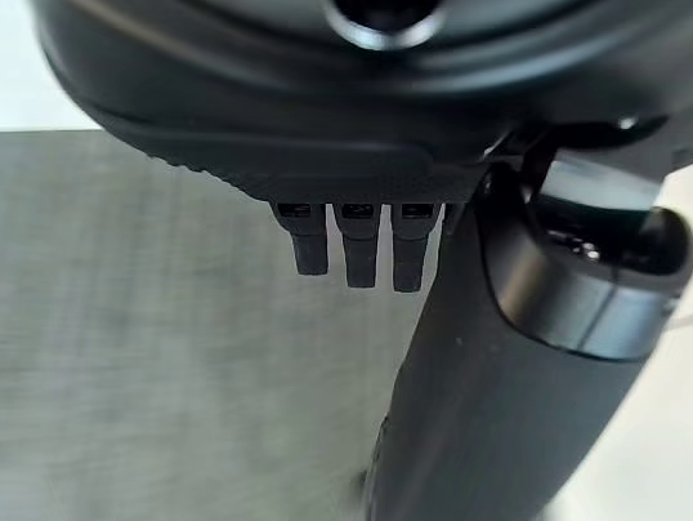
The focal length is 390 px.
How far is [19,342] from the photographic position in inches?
22.74

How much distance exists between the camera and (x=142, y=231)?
0.635 meters

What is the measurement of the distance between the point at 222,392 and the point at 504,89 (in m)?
0.599

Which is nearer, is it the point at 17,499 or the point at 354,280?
the point at 354,280

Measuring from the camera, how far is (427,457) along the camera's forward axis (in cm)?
7.9

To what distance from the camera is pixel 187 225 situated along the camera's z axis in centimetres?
64.2

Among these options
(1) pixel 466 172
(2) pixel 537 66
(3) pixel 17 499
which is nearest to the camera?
(2) pixel 537 66

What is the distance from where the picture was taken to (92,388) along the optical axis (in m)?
0.565

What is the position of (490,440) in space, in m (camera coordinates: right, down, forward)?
(0.026, 0.032, 0.067)

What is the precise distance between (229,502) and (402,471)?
1.787ft

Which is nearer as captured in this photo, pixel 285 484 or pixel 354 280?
pixel 354 280

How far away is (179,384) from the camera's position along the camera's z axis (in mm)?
573

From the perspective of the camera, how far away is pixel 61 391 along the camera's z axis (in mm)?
563

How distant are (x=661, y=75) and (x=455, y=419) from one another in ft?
0.196

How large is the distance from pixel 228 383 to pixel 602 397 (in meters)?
0.581

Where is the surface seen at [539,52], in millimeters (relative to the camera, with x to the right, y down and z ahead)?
(21, -23, 42)

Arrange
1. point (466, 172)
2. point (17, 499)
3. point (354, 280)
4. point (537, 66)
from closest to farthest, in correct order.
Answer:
point (537, 66), point (466, 172), point (354, 280), point (17, 499)

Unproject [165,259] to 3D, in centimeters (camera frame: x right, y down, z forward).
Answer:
(-27.0, 0.0, 62.3)

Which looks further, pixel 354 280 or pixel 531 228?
pixel 354 280

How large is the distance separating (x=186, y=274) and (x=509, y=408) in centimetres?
61.8

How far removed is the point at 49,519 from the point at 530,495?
66.9 centimetres

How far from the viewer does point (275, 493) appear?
1.756 feet

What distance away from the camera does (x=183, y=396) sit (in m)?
0.569
